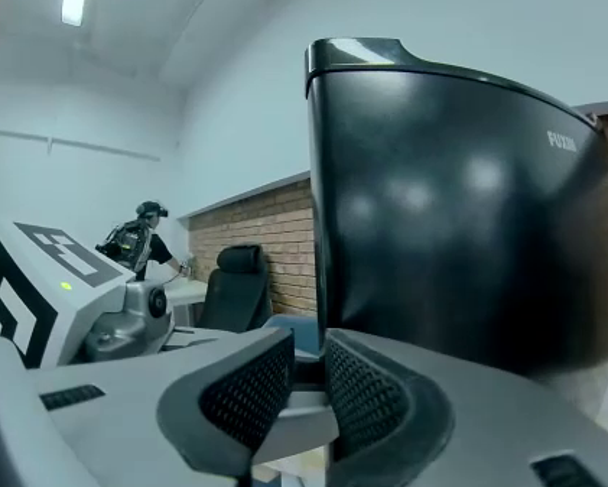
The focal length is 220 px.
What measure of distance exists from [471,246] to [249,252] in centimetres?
120.2

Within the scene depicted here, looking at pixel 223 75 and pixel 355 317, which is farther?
pixel 223 75

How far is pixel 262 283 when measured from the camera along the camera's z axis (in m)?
1.169

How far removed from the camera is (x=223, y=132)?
1.557 metres

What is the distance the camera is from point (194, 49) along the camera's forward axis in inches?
67.97

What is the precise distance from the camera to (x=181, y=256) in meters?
2.380

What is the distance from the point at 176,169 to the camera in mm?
2378

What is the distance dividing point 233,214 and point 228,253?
1.499ft

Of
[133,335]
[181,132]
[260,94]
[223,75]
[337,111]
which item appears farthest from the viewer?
[181,132]

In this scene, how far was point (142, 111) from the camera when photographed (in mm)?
2047

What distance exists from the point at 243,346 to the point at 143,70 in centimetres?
348.9

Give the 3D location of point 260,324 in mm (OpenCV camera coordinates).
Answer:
(-228, 429, 1124)

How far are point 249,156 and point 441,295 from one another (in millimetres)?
1380

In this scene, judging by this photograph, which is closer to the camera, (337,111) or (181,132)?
(337,111)

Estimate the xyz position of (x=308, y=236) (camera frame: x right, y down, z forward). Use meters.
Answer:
(0.023, -0.038, 1.146)

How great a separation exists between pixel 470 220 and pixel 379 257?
0.061 meters

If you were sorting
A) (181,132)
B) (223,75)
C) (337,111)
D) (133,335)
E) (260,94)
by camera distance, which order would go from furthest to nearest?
(181,132)
(223,75)
(260,94)
(337,111)
(133,335)

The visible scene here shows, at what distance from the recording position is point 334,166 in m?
0.115

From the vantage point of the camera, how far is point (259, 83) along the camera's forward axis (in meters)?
1.239

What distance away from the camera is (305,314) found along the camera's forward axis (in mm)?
1159

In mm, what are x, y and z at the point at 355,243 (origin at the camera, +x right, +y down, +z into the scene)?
(28, 0, 117)

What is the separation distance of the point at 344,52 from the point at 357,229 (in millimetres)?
114

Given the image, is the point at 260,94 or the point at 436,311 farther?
the point at 260,94
